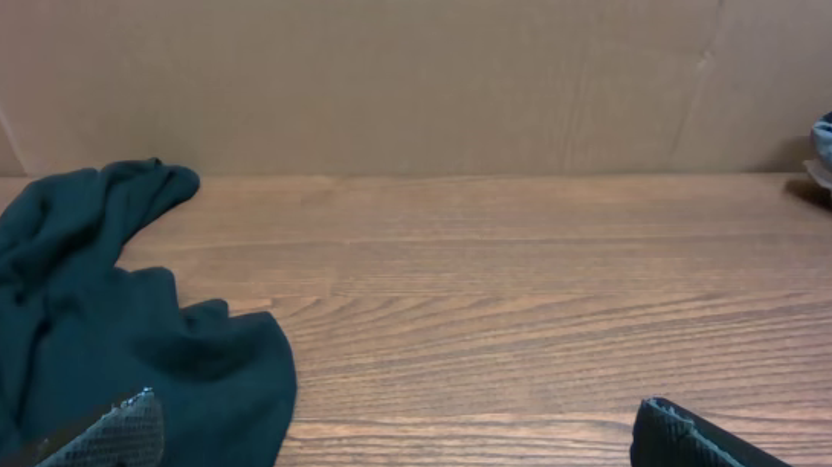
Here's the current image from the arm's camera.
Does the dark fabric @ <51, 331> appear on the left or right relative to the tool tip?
left
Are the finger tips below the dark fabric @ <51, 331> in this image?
yes
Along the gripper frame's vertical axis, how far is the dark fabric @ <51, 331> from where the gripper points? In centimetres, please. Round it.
12 cm down
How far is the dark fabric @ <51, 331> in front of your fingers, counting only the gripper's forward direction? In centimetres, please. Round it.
19 cm
